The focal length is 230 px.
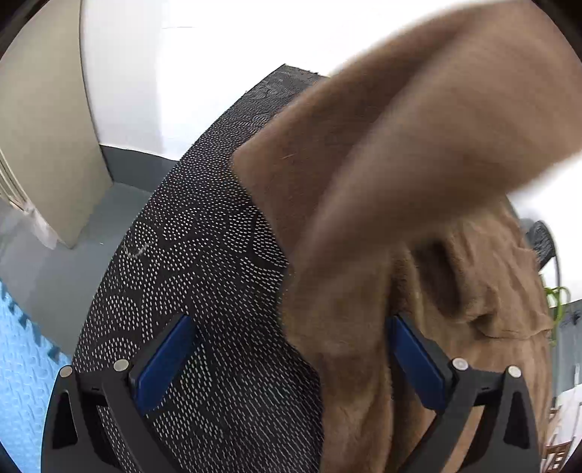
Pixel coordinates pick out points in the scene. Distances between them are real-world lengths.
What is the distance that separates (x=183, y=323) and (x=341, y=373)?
86 millimetres

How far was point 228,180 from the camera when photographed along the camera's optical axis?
0.178 metres

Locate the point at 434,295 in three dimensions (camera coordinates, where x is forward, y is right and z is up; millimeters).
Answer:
(153, 113, -45)

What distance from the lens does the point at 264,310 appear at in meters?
0.133

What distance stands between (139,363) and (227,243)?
0.322ft

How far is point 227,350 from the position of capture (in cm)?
11.4

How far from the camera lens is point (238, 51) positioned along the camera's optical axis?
0.406 metres

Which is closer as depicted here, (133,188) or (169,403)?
(169,403)

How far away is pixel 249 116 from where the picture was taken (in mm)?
241

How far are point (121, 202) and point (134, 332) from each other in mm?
1071

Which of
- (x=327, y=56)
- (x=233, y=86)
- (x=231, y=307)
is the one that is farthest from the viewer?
(x=233, y=86)

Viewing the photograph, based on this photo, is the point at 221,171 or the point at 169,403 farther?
the point at 221,171

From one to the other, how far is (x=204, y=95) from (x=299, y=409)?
684 millimetres

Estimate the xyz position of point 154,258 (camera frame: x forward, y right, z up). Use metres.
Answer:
(0.127, -0.086, -0.013)

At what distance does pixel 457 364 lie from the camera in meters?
0.058

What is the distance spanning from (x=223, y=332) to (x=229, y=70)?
58.6 centimetres

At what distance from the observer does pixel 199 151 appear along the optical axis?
188mm

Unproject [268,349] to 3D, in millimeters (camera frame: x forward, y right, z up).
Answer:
(121, -13, -65)

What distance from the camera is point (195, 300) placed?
123 mm

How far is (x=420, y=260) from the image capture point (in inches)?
6.31

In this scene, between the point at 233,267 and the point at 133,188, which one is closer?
the point at 233,267

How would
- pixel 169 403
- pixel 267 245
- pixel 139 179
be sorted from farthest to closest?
pixel 139 179
pixel 267 245
pixel 169 403

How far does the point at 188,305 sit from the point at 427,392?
127 millimetres
